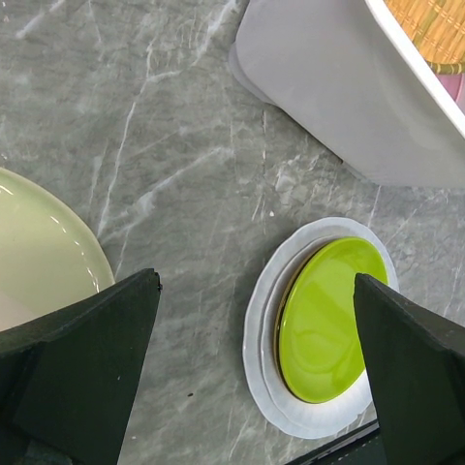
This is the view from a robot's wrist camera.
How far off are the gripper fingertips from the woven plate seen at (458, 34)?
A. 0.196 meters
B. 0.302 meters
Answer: B. 0.302 meters
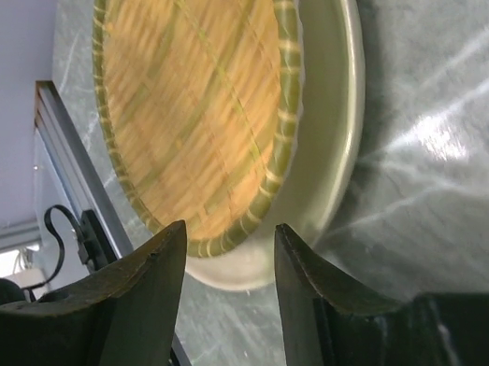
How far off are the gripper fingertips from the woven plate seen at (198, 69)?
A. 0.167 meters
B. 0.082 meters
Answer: B. 0.082 meters
